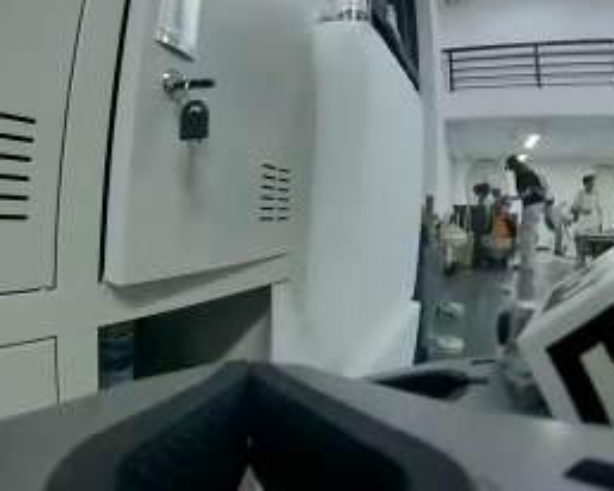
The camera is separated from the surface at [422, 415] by 8.4 centimeters.
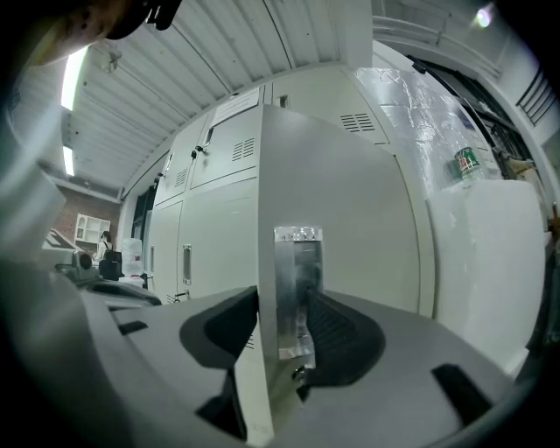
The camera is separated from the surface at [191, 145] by 45.4 centimeters.
